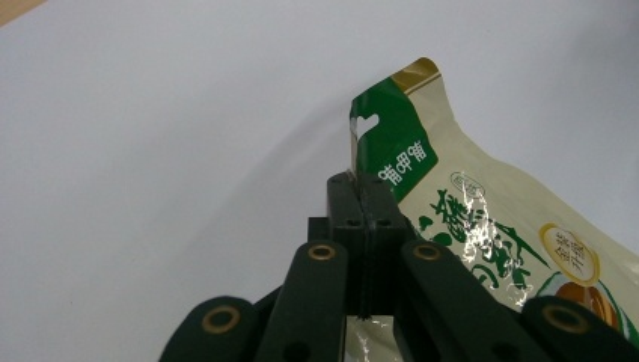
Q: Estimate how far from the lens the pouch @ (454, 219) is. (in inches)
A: around 6.0 in
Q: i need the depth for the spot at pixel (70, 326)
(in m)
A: around 0.144 m
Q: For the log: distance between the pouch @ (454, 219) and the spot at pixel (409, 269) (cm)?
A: around 9.4 cm
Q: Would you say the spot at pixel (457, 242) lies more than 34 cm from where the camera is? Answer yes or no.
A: no
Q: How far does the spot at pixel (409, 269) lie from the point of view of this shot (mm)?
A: around 69 mm
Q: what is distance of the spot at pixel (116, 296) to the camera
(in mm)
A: around 149 mm
